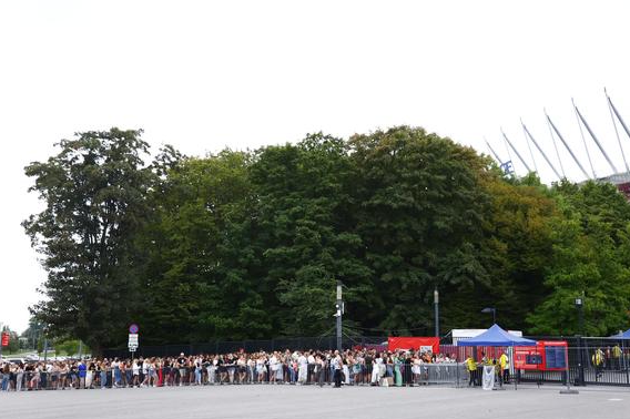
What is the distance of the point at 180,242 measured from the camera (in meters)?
57.3

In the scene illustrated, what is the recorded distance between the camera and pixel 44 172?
170ft

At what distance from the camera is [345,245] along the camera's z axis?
51842mm

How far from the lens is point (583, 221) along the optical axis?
61.7 metres

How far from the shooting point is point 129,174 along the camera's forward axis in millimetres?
52048

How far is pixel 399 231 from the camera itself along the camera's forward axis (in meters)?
51.2

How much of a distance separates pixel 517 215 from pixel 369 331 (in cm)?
1434

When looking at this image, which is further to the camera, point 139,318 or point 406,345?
point 139,318

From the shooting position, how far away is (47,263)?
49828 mm

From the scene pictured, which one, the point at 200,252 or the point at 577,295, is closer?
the point at 577,295

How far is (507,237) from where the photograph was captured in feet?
182

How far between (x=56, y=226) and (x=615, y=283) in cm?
4012

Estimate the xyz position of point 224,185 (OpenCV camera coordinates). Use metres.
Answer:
(-7.40, -1.95, 59.90)

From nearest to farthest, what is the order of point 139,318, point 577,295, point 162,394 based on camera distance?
point 162,394
point 577,295
point 139,318

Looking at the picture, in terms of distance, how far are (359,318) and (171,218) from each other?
16.8 m

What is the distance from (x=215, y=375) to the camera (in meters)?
38.3

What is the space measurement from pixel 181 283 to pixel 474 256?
2195cm

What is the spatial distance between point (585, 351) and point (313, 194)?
27407mm

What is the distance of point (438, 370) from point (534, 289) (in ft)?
86.0

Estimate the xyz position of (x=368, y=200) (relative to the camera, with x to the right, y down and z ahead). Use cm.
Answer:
(392, -69, 5368)

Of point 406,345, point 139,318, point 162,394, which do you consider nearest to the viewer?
point 162,394

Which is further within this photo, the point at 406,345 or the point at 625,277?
the point at 625,277

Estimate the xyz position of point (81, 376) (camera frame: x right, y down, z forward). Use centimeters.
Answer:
(-1220, 872, 3820)
